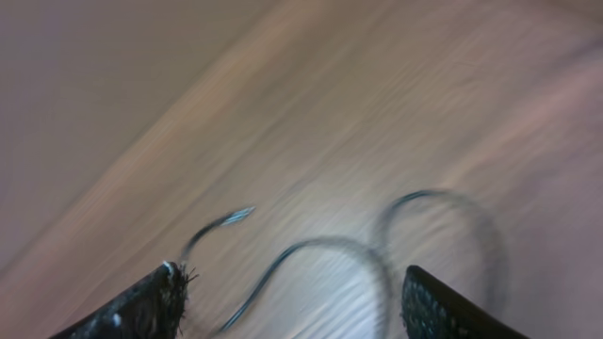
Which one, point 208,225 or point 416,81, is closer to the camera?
point 416,81

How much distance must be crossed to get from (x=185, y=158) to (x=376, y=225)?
0.28 metres

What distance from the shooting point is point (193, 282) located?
36.8cm

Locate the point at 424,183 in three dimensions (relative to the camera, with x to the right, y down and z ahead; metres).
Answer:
(0.133, 0.016, 0.322)

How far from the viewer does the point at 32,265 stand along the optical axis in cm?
46.3

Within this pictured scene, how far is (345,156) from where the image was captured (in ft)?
1.19

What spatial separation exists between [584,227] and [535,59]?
182 millimetres

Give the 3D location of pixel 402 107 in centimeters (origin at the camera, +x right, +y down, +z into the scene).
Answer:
(12.3, -7.1, 35.9)

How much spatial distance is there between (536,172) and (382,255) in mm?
169

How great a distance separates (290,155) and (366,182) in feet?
0.33

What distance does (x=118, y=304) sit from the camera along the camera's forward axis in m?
0.07

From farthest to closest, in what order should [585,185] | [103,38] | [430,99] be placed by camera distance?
[103,38] → [430,99] → [585,185]

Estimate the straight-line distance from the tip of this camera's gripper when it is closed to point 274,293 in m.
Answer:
0.26

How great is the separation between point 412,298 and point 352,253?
0.24 metres

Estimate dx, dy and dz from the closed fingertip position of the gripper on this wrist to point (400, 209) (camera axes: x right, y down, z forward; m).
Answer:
(0.108, 0.009, 0.226)

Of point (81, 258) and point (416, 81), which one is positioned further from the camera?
point (81, 258)

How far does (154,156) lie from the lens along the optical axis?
459 mm

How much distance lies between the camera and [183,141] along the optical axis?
17.77 inches

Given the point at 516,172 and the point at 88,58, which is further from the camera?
the point at 88,58

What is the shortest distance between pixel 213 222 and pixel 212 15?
30.1 cm

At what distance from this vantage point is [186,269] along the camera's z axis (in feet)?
1.24

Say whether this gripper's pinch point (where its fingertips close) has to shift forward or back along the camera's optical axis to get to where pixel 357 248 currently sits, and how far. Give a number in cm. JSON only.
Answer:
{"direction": "forward", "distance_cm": 22.7}

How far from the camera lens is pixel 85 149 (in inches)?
17.61

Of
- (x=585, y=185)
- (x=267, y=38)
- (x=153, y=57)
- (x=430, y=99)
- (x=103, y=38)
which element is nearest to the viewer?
(x=585, y=185)

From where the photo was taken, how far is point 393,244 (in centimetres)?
31.1

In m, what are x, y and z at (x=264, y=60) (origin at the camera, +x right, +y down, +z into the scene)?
(-0.051, -0.161, 0.456)

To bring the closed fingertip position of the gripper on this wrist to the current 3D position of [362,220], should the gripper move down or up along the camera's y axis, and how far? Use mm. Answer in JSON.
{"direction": "down", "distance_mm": 22}
